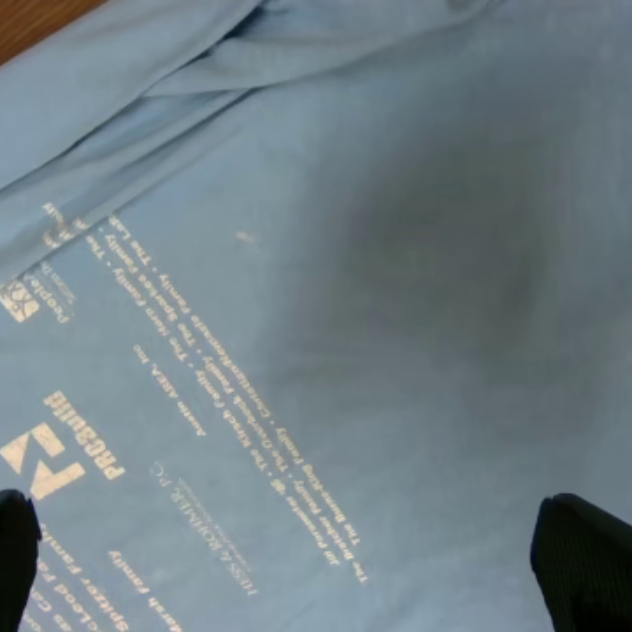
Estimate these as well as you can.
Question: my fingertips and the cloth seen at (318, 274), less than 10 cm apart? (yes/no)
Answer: No

